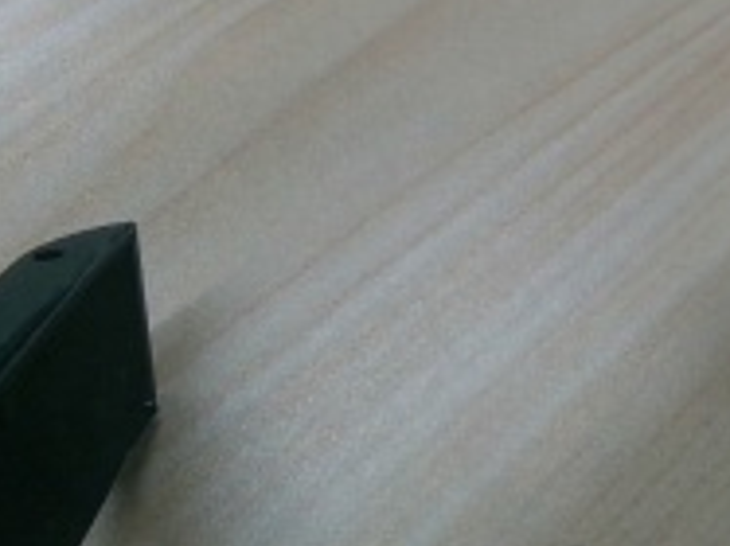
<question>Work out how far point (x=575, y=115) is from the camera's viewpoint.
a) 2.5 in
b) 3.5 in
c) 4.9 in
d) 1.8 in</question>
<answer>c)</answer>
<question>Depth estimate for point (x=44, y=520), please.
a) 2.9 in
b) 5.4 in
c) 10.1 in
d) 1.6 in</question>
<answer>a)</answer>
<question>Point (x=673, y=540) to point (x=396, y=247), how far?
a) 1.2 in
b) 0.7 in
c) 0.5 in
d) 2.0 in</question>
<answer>d)</answer>
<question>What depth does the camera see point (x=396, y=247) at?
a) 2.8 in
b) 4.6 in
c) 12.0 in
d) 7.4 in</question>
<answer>b)</answer>
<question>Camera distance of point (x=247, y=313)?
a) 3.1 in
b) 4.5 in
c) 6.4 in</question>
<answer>b)</answer>
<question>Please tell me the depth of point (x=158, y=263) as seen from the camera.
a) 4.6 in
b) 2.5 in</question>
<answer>a)</answer>
